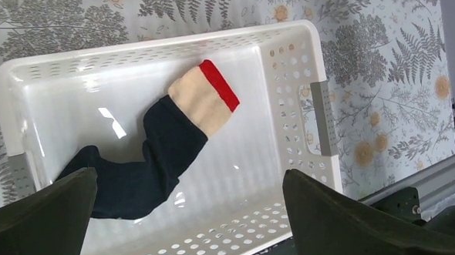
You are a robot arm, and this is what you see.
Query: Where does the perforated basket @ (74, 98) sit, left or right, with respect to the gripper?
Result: left
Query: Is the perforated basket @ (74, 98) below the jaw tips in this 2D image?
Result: no
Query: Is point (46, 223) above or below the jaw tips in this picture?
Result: below
